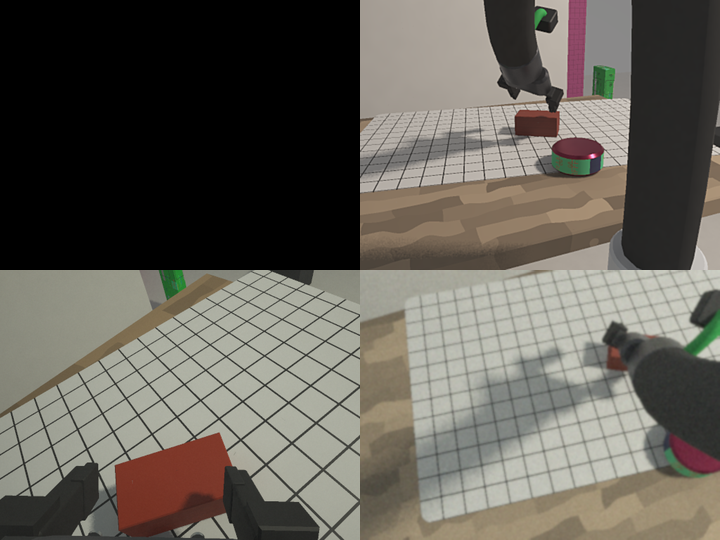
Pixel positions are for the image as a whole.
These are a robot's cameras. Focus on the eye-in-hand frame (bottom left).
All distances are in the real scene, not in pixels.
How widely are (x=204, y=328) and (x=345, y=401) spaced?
0.639ft

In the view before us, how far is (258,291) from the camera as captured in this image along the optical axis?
367 millimetres

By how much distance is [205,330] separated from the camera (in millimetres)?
339

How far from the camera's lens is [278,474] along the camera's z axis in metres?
0.208

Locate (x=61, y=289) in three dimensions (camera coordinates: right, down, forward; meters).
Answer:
(-0.253, -0.246, 0.533)

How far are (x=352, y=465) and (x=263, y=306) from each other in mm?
237

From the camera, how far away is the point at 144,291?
2.180 ft

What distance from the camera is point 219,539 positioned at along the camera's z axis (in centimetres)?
7.8

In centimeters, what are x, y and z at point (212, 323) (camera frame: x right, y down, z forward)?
(4.5, -11.4, 34.5)

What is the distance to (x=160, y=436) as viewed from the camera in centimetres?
25.5

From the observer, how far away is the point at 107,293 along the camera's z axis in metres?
0.603

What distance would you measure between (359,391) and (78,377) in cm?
32.7

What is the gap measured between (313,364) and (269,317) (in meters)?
0.098

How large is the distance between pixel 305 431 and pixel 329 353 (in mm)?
105

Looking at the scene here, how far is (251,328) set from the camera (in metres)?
0.322

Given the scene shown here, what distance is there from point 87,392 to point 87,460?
9.7cm

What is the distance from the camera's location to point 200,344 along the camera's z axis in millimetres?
324

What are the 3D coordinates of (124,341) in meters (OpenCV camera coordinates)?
(-0.080, -0.092, 0.364)
